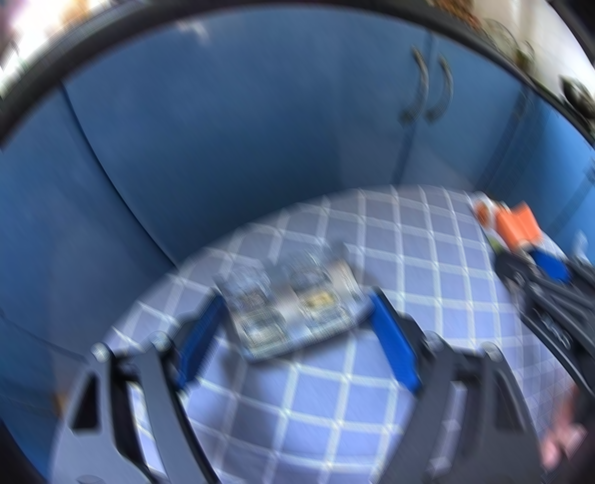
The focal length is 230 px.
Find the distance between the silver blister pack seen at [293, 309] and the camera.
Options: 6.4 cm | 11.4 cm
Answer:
11.4 cm
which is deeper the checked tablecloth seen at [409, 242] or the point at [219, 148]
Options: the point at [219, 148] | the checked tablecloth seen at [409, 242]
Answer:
the point at [219, 148]
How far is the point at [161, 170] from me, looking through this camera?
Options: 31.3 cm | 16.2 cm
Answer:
16.2 cm
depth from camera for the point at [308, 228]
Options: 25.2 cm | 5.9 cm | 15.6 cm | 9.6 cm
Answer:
15.6 cm
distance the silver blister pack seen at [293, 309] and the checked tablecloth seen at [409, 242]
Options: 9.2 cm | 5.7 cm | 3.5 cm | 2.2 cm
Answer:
9.2 cm
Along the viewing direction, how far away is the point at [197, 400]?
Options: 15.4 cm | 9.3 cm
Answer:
9.3 cm
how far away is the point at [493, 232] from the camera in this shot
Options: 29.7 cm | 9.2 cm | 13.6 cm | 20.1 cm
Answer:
13.6 cm
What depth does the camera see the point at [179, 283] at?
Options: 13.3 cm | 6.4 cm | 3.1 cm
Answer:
13.3 cm
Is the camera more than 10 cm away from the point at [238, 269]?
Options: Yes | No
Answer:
Yes
